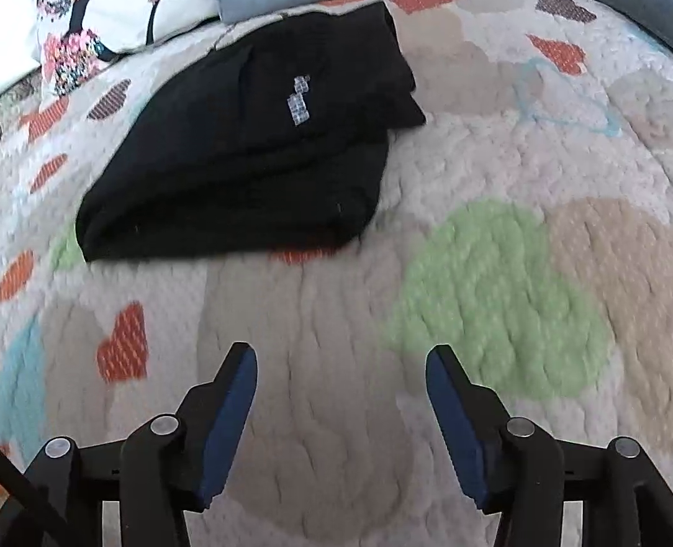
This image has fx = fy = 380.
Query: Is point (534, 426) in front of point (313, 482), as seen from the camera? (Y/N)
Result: Y
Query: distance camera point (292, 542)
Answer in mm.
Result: I'd say 111 mm.
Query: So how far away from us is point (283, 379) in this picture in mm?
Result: 146 mm, roughly.
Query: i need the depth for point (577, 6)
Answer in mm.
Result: Somewhere near 283 mm.
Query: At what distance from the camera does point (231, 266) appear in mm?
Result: Approximately 184 mm.
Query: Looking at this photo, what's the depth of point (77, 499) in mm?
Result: 53 mm or so.
